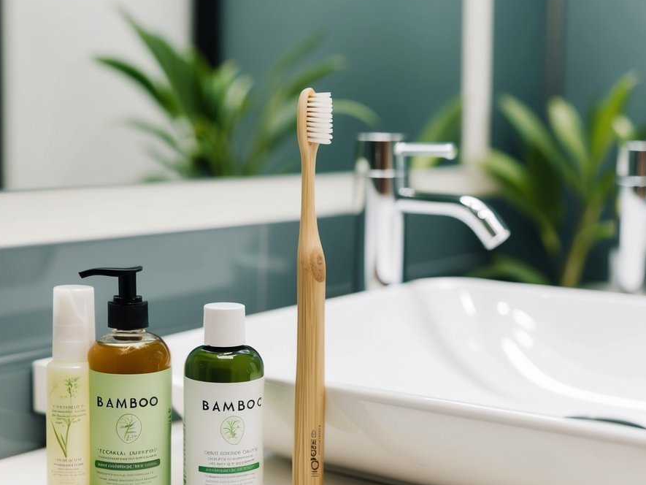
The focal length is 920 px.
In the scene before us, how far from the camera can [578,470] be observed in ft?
1.86

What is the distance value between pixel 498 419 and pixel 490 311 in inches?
17.4

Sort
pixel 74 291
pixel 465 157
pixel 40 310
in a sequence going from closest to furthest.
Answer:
pixel 74 291
pixel 40 310
pixel 465 157

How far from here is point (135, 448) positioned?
60 cm

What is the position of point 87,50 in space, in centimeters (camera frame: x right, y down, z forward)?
(-24, -20, 94)

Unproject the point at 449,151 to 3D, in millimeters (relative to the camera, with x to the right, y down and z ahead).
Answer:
(135, -97, 985)

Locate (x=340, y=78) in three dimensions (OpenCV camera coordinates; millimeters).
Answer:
(24, -226, 1268)

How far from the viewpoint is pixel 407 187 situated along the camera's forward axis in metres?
1.03

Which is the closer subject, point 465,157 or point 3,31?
point 3,31

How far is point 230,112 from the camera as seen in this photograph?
1.12m

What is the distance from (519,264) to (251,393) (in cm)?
94

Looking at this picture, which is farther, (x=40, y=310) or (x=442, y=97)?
(x=442, y=97)

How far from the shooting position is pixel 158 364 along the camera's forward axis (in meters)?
0.60

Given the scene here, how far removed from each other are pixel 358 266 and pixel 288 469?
35 cm

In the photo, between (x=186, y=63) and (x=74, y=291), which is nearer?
(x=74, y=291)

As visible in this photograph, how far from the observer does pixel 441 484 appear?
2.08 feet

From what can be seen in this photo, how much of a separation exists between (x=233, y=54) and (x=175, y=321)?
1.16 feet

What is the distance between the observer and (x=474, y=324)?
1012mm

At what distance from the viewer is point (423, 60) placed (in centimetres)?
141

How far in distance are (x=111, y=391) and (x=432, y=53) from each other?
0.97m

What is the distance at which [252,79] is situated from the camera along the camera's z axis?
3.72ft

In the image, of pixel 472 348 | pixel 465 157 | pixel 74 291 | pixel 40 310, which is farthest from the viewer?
pixel 465 157

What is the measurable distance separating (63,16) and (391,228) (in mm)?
414
